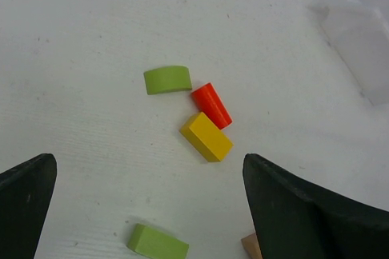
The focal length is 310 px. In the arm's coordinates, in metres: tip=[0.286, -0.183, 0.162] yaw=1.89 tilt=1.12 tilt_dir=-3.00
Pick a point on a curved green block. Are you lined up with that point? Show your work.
Curved green block: pixel (167, 79)
Spot straight below the gripper: (95, 189)
Offset right in the picture ≈ 0.066 m
Offset up in the picture ≈ 0.113 m
Picture right, in the arm's axes = (cos(yaw), sin(yaw)) = (cos(1.89), sin(1.89)) = (-0.314, 0.949)
Picture up, in the arm's axes = (-sin(yaw), cos(yaw)) = (-0.949, -0.314)
Move = offset right · picture right + offset up · picture up = 0.066 · (-0.314, 0.949) + 0.113 · (-0.949, -0.314) = (-0.128, 0.027) m
Goal = tip + move = (0.286, -0.183) + (-0.128, 0.027) = (0.158, -0.156) m
Length of the move = √((-0.128)² + 0.027²) = 0.131 m
Lined up (within 0.02 m)? 0.131 ≥ 0.02, so no
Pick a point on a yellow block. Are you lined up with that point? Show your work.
Yellow block: pixel (207, 136)
Spot straight below the gripper: (95, 189)
Offset right in the picture ≈ 0.106 m
Offset up in the picture ≈ 0.054 m
Picture right, in the arm's axes = (cos(yaw), sin(yaw)) = (cos(1.89), sin(1.89)) = (-0.314, 0.949)
Picture up, in the arm's axes = (-sin(yaw), cos(yaw)) = (-0.949, -0.314)
Move = offset right · picture right + offset up · picture up = 0.106 · (-0.314, 0.949) + 0.054 · (-0.949, -0.314) = (-0.085, 0.084) m
Goal = tip + move = (0.286, -0.183) + (-0.085, 0.084) = (0.201, -0.099) m
Length of the move = √((-0.085)² + 0.084²) = 0.120 m
Lined up (within 0.02 m)? 0.120 ≥ 0.02, so no
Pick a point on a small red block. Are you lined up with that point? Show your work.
Small red block: pixel (211, 105)
Spot straight below the gripper: (95, 189)
Offset right in the picture ≈ 0.114 m
Offset up in the picture ≈ 0.088 m
Picture right, in the arm's axes = (cos(yaw), sin(yaw)) = (cos(1.89), sin(1.89)) = (-0.314, 0.949)
Picture up, in the arm's axes = (-sin(yaw), cos(yaw)) = (-0.949, -0.314)
Move = offset right · picture right + offset up · picture up = 0.114 · (-0.314, 0.949) + 0.088 · (-0.949, -0.314) = (-0.119, 0.081) m
Goal = tip + move = (0.286, -0.183) + (-0.119, 0.081) = (0.167, -0.102) m
Length of the move = √((-0.119)² + 0.081²) = 0.144 m
Lined up (within 0.02 m)? 0.144 ≥ 0.02, so no
